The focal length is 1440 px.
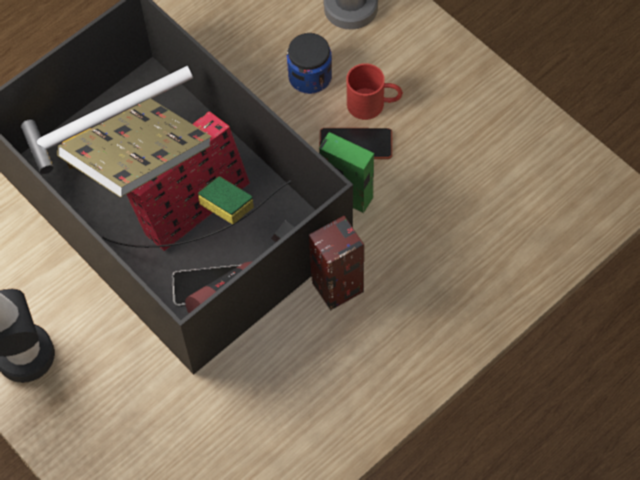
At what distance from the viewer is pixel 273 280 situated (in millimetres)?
2593

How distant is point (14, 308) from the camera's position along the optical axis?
248.1 cm

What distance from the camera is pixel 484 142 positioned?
2844 millimetres

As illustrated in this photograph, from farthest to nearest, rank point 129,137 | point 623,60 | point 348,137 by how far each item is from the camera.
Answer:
point 623,60
point 348,137
point 129,137

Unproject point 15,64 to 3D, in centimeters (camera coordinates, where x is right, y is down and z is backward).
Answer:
(-83.3, -48.0, -394.0)

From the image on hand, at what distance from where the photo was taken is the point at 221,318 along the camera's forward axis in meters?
2.540

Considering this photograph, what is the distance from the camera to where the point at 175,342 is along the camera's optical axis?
8.403 ft

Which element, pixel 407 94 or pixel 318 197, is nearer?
pixel 318 197

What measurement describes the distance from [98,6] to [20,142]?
1288mm

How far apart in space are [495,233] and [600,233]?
200 millimetres

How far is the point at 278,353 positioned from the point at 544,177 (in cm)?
63.1

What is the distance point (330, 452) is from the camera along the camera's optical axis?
2.553 metres

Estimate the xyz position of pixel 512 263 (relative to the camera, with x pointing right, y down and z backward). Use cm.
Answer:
(36.3, 4.4, -271.8)

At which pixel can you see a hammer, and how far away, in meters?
[95,118], 2.702 meters

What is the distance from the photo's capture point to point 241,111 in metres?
2.744

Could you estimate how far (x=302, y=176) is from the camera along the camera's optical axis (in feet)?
8.895

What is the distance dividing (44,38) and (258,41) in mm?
1202

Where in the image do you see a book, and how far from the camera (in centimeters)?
[134, 147], 258.8 centimeters

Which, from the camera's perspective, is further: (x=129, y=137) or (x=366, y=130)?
(x=366, y=130)
